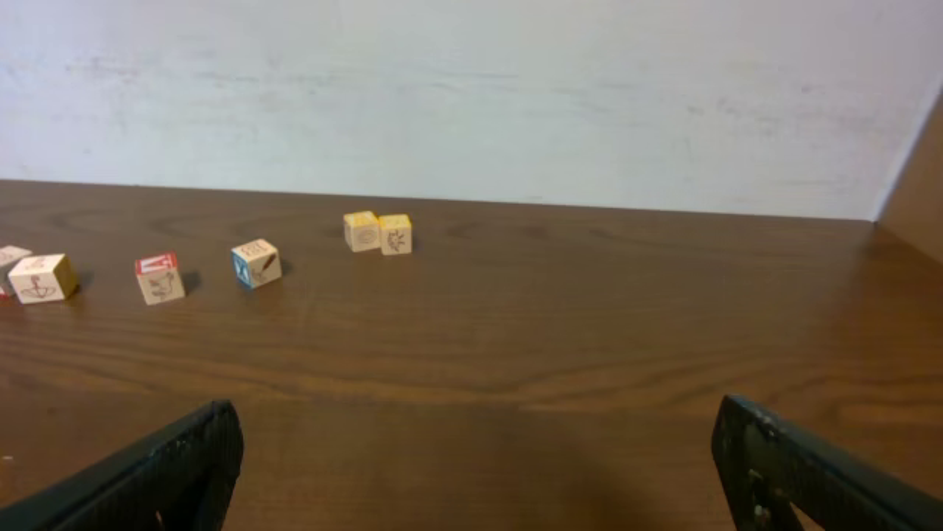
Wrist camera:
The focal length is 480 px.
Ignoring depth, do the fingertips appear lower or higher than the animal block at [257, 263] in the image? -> The fingertips are lower in the image.
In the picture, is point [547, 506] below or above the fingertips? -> Point [547, 506] appears below the fingertips in the picture.
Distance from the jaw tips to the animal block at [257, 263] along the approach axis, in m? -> The animal block at [257, 263]: 0.301 meters.
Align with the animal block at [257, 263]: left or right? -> Left, no doubt.
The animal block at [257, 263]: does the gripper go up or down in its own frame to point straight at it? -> Shift down.
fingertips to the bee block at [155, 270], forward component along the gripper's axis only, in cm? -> Estimated 27.4 centimeters.
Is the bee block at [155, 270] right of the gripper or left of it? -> Easy: left.
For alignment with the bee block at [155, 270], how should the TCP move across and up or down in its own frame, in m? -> The gripper should go 0.255 meters to the left and 0.094 meters down.
